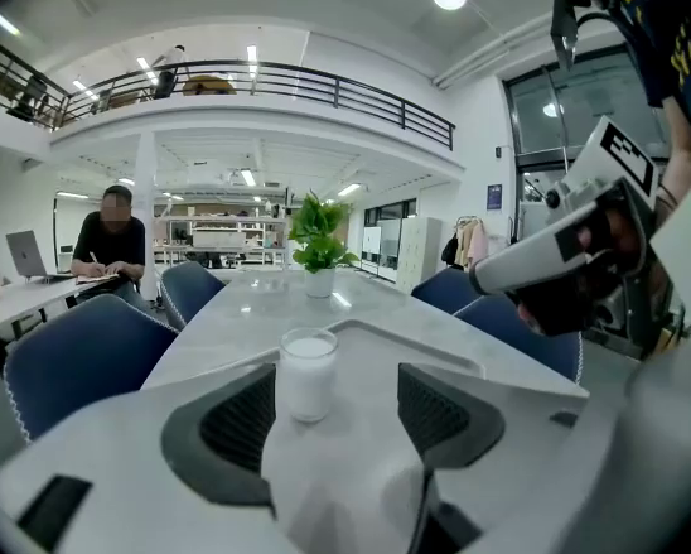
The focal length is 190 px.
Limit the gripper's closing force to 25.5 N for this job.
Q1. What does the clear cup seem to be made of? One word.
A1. Glass

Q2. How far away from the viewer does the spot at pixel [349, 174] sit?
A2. 395 centimeters, roughly.

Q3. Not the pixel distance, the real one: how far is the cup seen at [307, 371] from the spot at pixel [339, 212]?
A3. I'd say 46 centimeters.

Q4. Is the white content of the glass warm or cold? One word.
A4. Can't tell from a photo.

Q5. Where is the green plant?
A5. In a white pot on the table

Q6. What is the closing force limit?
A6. The closing force limit is 25.5 N.

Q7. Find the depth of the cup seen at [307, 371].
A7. Around 15 centimeters.

